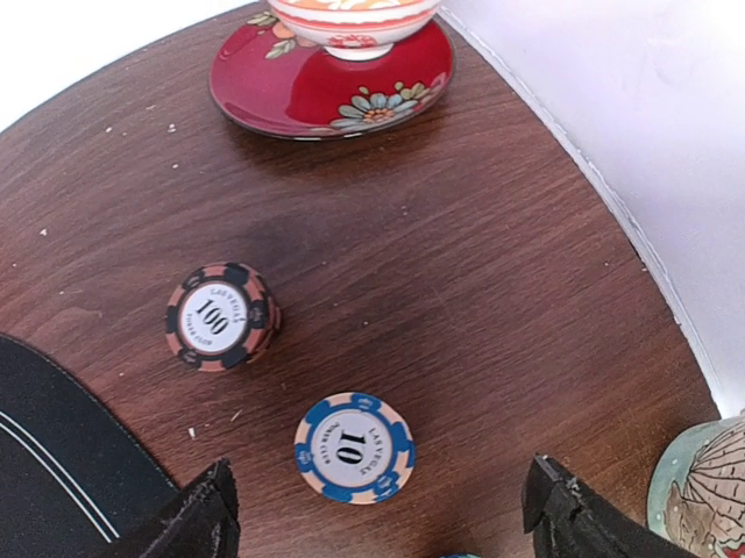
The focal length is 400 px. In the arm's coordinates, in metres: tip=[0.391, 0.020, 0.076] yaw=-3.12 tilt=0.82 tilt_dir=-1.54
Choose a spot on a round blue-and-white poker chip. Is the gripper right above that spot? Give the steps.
Round blue-and-white poker chip: at (353, 442)
Where the gripper would land: (385, 474)
Gap right in the image ≈ -0.011 m
Gap up in the image ≈ 0.011 m
Image right, in the arm's axes = (cos(yaw), sin(yaw)) = (cos(-3.12), sin(-3.12)) = (-1.000, -0.022)
Image up, in the arm's axes = (-sin(yaw), cos(yaw)) = (0.022, -1.000)
Move = gap right · image right + gap up · image up = -0.011 · (-1.000, -0.022) + 0.011 · (0.022, -1.000) = (0.011, -0.011) m
New position = tip + move = (0.391, 0.020) + (0.011, -0.011) = (0.402, 0.009) m
Length of the move = √(0.011² + (-0.011)²) = 0.016 m
Lined up (within 0.02 m)? 0.016 < 0.02, so yes
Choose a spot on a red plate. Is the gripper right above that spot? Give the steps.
Red plate: at (275, 81)
Where the gripper would land: (385, 474)
Gap right in the image ≈ -0.065 m
Gap up in the image ≈ 0.217 m
Image right, in the arm's axes = (cos(yaw), sin(yaw)) = (cos(-3.12), sin(-3.12)) = (-1.000, -0.022)
Image up, in the arm's axes = (-sin(yaw), cos(yaw)) = (0.022, -1.000)
Move = gap right · image right + gap up · image up = -0.065 · (-1.000, -0.022) + 0.217 · (0.022, -1.000) = (0.070, -0.216) m
New position = tip + move = (0.391, 0.020) + (0.070, -0.216) = (0.461, -0.196) m
Length of the move = √(0.070² + (-0.216)²) = 0.227 m
Lined up (within 0.02 m)? 0.227 ≥ 0.02, so no
